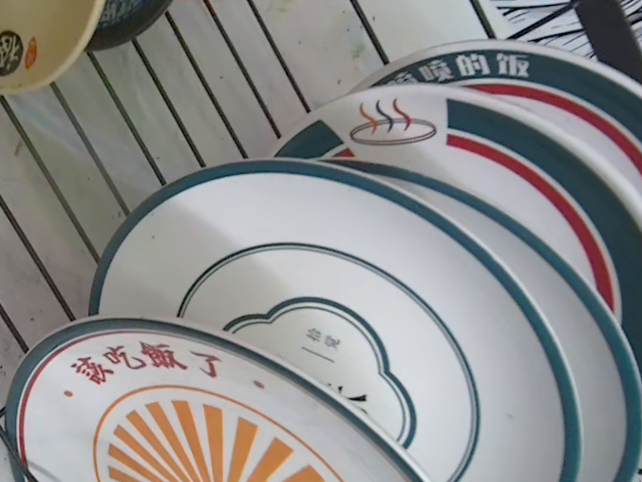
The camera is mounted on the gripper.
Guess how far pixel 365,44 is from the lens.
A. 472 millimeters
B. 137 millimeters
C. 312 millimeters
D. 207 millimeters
A.
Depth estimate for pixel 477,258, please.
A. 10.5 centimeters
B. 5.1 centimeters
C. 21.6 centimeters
C.
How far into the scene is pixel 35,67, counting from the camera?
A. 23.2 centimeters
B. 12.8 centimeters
A.
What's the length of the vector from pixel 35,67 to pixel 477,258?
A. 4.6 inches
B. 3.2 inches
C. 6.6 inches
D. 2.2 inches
C.
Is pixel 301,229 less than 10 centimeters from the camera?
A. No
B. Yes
A.
